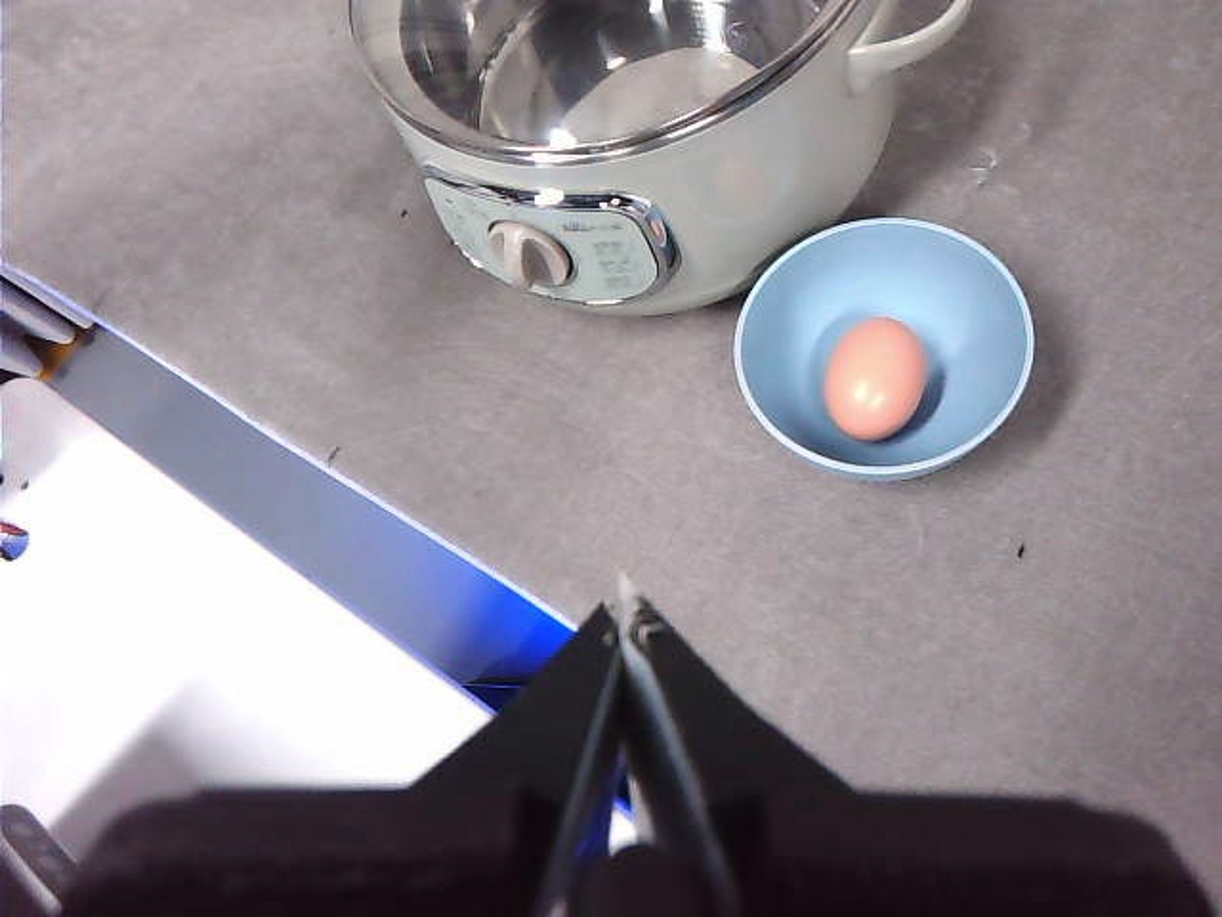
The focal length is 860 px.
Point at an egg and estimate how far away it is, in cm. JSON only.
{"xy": [875, 377], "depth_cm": 37.4}
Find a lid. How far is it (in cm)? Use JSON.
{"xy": [527, 81], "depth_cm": 45.8}
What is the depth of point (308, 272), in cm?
52.2
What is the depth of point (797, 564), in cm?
39.1
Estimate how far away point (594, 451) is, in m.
0.43
